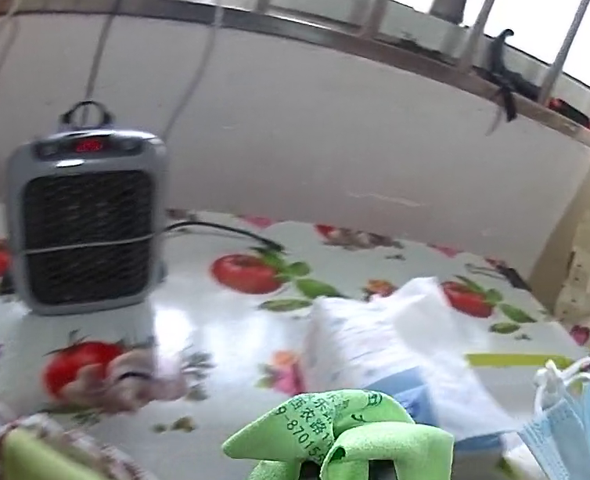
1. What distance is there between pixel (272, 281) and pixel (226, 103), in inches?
Best guess: 10.8 in.
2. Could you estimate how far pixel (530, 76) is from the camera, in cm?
I'd say 66.7 cm.
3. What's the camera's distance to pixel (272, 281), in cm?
Maybe 44.6 cm.
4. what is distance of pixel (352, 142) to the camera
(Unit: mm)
Depth: 642 mm.
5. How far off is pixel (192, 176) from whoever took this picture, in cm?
That's 63.8 cm.
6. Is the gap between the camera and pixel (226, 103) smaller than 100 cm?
Yes
